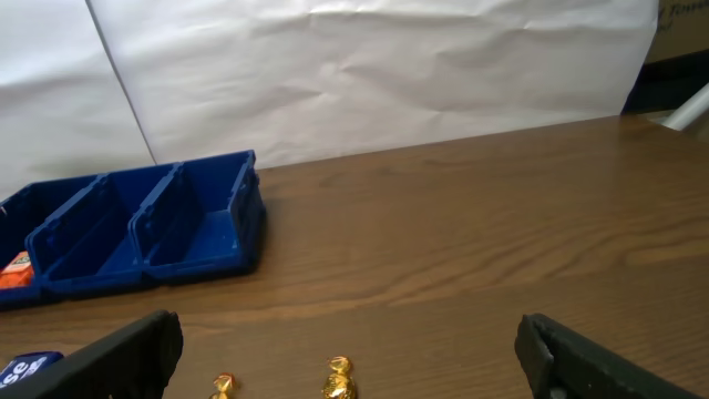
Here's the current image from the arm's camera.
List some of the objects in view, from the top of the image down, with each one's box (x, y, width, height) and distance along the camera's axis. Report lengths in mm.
1. white tube: [662, 84, 47, 47], 571 mm
2. blue plastic bin: [131, 151, 134, 131], 491 mm
3. blue plastic bin: [27, 165, 146, 132], 403 mm
4. blue plastic bin: [0, 176, 95, 130], 450 mm

